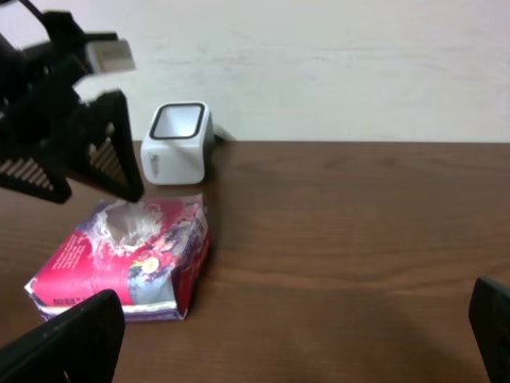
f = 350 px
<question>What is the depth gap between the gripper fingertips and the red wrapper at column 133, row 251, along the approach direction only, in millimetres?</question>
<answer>166mm</answer>
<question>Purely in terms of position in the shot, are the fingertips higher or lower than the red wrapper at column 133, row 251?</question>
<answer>lower</answer>
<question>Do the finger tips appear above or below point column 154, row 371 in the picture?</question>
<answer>above</answer>
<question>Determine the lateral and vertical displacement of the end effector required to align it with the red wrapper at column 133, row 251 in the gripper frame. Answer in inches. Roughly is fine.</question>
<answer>left 5in, down 4in</answer>
